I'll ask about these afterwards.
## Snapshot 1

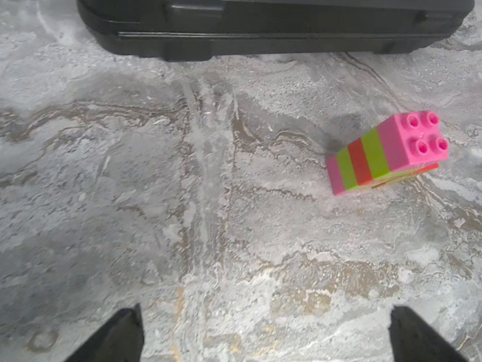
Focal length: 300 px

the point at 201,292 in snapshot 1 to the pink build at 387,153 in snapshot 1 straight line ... 152 mm
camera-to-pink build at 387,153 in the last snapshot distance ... 187 mm
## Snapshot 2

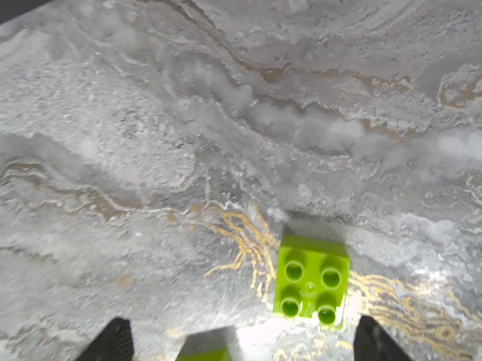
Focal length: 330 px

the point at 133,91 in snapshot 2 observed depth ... 177 mm
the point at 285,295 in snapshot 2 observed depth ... 154 mm
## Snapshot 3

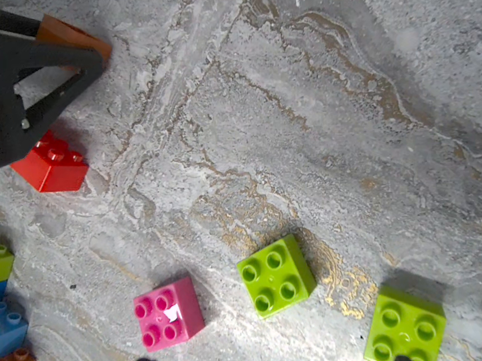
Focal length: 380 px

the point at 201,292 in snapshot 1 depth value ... 218 mm
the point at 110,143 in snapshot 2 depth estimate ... 185 mm
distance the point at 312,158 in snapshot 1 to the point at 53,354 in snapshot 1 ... 215 mm
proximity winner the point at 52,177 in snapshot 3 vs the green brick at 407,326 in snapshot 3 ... the green brick at 407,326 in snapshot 3
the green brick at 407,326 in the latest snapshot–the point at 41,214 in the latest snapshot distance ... 262 mm
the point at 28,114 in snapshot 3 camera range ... 246 mm
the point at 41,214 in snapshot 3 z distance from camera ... 299 mm
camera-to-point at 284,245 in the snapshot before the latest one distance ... 156 mm
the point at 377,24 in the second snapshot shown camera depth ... 148 mm
